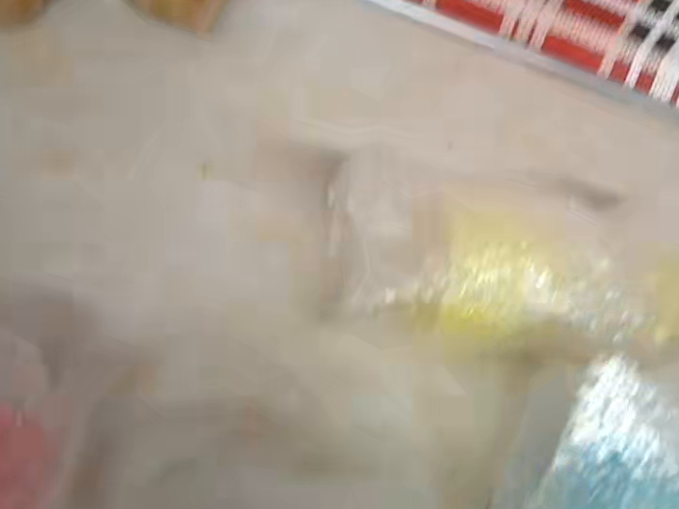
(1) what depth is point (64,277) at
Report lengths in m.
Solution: around 0.361 meters
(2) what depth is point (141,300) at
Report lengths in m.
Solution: around 0.364 meters
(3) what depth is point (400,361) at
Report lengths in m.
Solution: around 0.377 meters
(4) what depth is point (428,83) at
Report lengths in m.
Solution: around 0.515 meters
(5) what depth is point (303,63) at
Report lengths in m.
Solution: around 0.490 meters
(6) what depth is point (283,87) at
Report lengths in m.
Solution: around 0.472 meters
